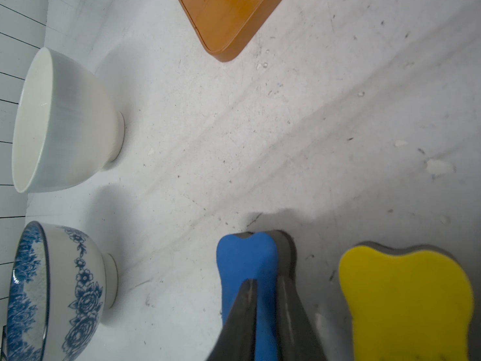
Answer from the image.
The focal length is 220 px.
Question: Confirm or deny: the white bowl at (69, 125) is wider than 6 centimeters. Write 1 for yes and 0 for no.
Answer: 1

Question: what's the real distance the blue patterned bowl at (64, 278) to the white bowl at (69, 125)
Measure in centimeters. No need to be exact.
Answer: 11 centimeters

